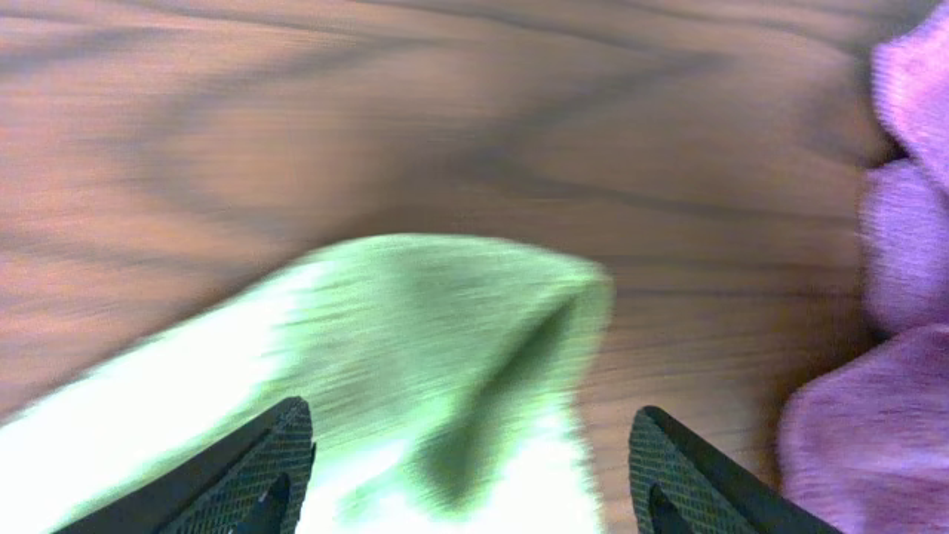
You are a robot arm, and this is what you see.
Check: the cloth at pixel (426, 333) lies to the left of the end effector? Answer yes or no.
yes
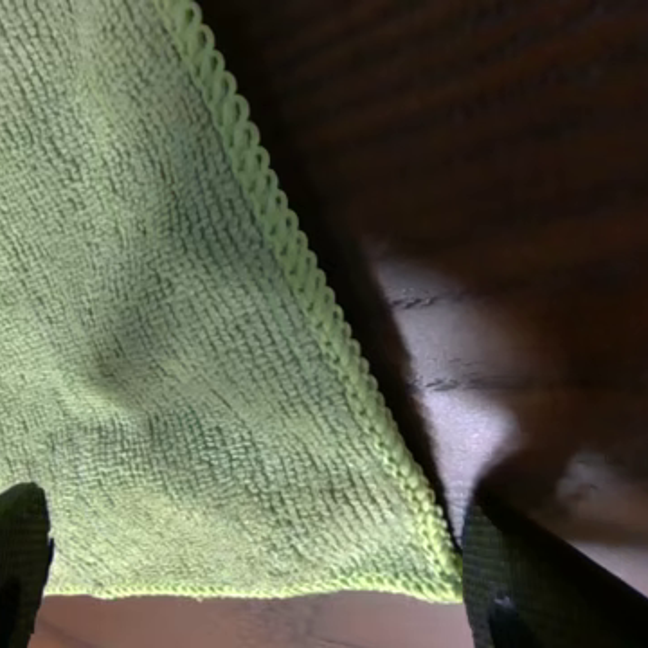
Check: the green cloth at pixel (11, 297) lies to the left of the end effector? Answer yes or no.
yes
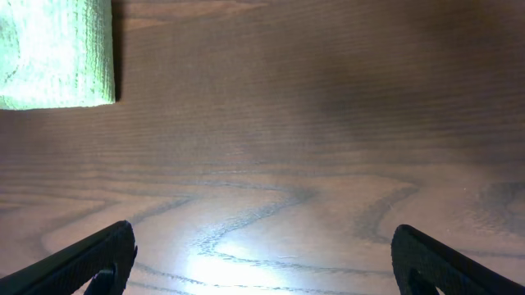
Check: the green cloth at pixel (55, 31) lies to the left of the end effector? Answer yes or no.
yes
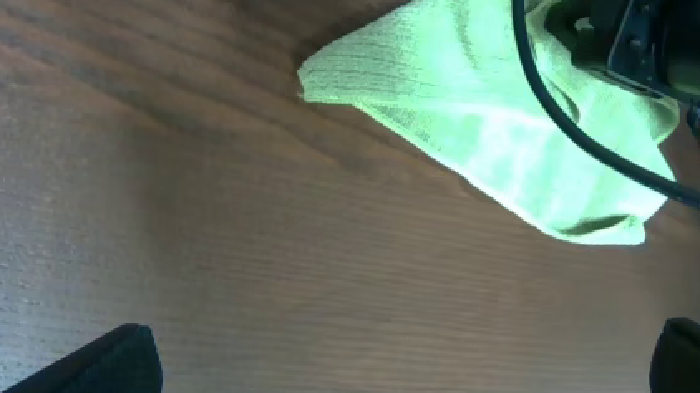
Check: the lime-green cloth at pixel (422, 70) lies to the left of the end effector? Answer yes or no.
no
